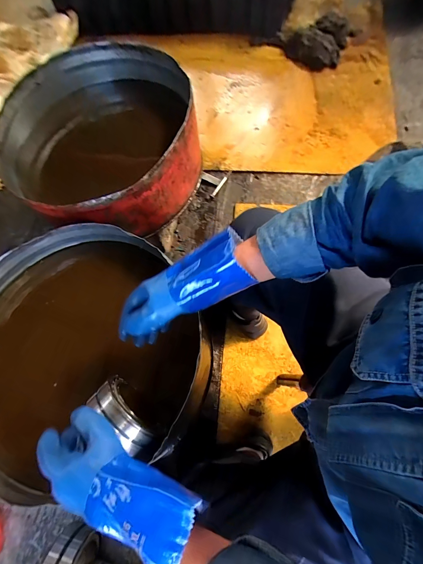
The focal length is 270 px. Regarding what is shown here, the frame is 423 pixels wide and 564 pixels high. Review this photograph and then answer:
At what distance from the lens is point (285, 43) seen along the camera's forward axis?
44.09 inches

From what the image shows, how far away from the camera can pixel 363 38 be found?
3.374ft

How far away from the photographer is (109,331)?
67.5cm

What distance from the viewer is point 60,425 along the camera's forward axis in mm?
564

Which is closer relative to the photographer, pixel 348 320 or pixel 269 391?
pixel 348 320

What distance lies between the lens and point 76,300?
659 mm

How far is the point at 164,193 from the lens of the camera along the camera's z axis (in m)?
0.743

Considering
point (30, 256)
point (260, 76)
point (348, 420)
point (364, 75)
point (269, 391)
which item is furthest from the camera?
point (260, 76)

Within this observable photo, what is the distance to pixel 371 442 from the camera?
230 mm

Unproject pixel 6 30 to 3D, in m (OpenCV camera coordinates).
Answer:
(-0.887, -1.067, 1.295)

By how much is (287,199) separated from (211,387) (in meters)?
0.701

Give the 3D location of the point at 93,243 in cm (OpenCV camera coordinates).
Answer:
(-28.9, -8.8, 67.5)

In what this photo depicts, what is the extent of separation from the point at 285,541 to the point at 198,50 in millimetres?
1493

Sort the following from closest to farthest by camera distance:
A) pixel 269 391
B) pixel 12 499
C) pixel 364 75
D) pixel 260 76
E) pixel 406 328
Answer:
1. pixel 406 328
2. pixel 12 499
3. pixel 269 391
4. pixel 364 75
5. pixel 260 76

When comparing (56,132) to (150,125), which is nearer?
(56,132)

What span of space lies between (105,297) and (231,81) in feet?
3.227

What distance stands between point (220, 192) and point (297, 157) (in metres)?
0.299

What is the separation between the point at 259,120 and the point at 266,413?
1050 mm

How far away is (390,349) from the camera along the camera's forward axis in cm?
23.2

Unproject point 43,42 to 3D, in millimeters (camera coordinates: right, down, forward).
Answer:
(-732, -1023, 1302)

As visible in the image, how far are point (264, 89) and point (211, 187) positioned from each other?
43.4cm

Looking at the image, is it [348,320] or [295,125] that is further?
[295,125]

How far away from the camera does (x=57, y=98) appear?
0.876m
